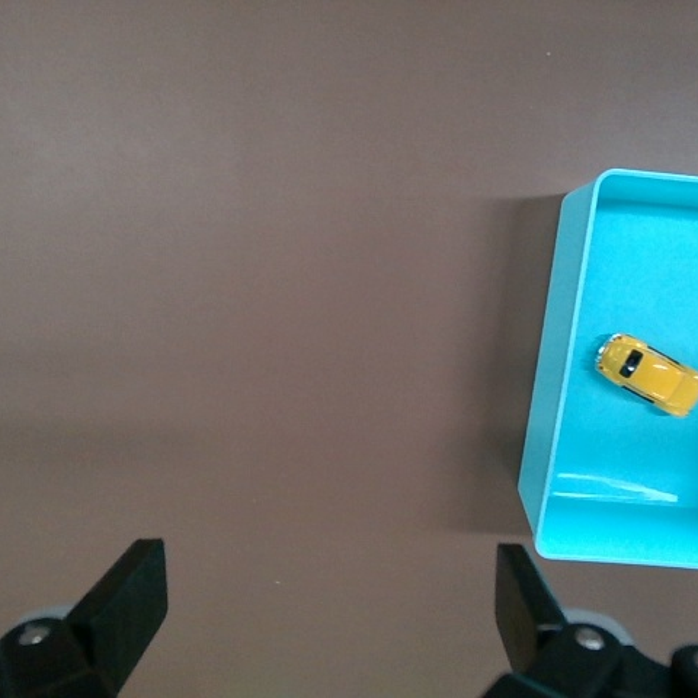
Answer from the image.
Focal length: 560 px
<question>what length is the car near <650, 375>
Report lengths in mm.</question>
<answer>102</answer>
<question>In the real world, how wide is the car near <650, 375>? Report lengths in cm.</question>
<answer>4.2</answer>
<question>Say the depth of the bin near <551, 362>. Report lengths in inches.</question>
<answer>19.4</answer>
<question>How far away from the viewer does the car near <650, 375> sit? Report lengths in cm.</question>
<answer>51.2</answer>
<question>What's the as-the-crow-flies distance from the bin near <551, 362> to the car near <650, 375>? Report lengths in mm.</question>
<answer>100</answer>
